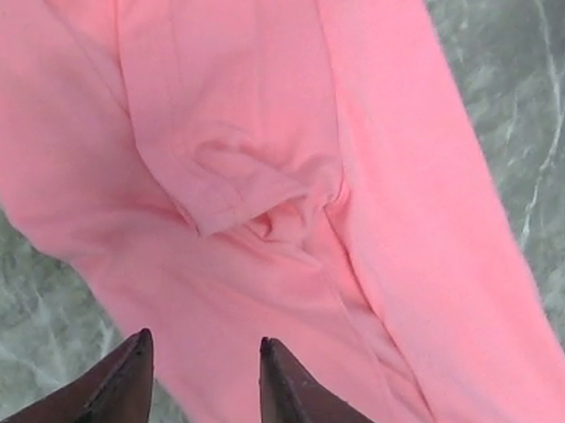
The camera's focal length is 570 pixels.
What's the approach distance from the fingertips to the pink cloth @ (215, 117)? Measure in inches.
5.5
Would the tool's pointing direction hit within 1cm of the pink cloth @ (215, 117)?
No
